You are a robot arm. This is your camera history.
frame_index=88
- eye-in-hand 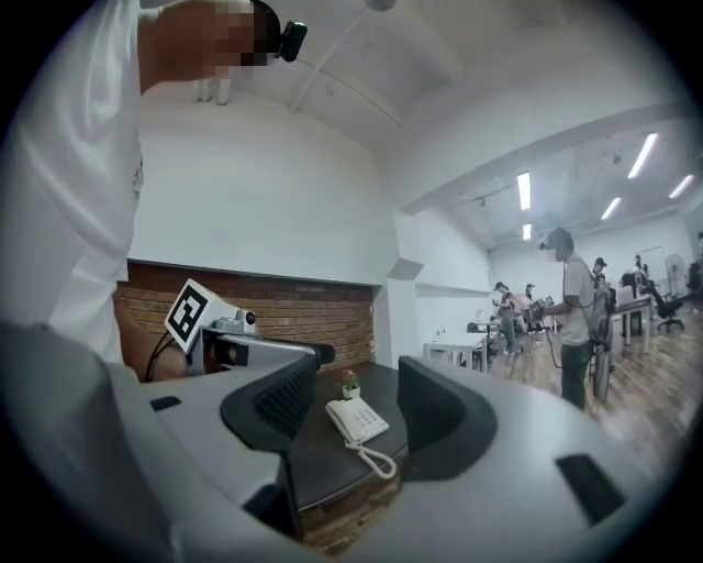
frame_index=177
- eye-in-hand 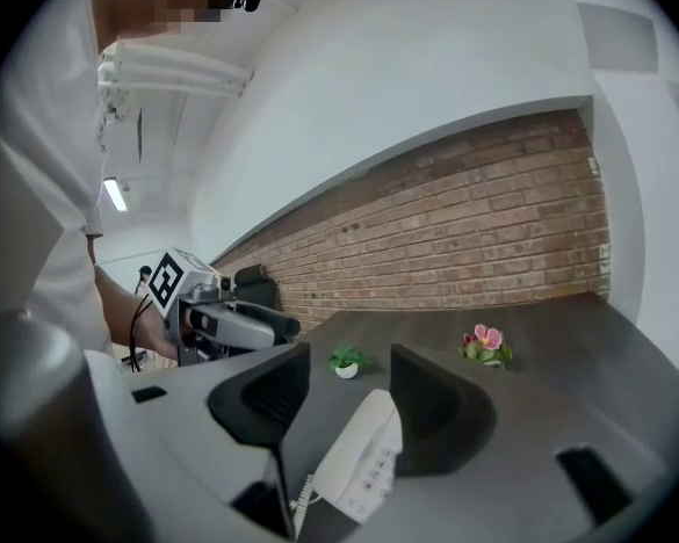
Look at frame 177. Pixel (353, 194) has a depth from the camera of 0.806 metres.
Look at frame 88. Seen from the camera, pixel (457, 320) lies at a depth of 2.621 metres.
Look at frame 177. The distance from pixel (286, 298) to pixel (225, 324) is 1.340 metres.
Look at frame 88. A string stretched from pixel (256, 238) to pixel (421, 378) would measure 1.036 metres.
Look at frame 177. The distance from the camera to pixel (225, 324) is 0.154 metres.
